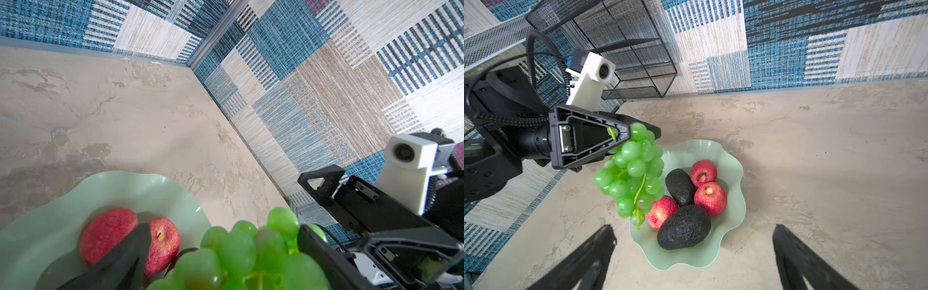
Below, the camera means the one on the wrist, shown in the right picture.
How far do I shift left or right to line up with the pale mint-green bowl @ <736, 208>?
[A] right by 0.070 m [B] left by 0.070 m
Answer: A
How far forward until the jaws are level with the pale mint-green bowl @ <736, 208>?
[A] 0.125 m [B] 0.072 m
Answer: A
